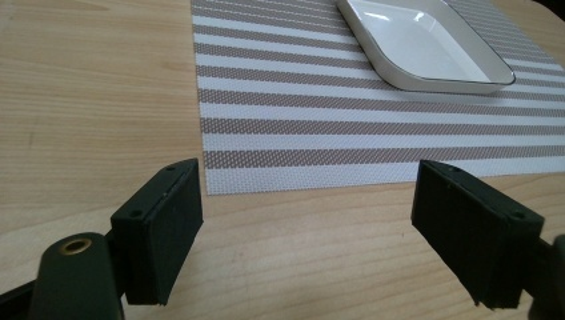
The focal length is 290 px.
Query: Judging from the image, how far is the spot at pixel (331, 40) from the dish @ (428, 46)? Roughly is fine. Write numbers in words.
Result: five inches
Query: Tell me which of the dish @ (428, 46) and the spot at pixel (201, 238) is more distant from the lens.
Result: the dish @ (428, 46)
Query: how far is it the spot at pixel (201, 238) to the spot at pixel (468, 50)
Roughly is fine. Write numbers in words.
Result: thirteen inches
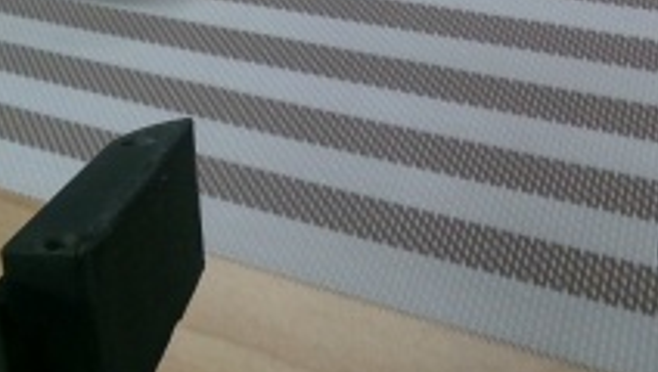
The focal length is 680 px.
Query: Judging from the image, how far is the spot at pixel (7, 147) from the spot at pixel (231, 106)? Roughly is fine. Write numbers in words.
Result: three inches
Query: Tell me which of the spot at pixel (7, 113) and the spot at pixel (327, 274) is more distant from the lens.
Result: the spot at pixel (7, 113)
Query: how far is it the spot at pixel (327, 274) to the spot at pixel (504, 199)
Roughly is fine. Write numbers in words.
Result: two inches
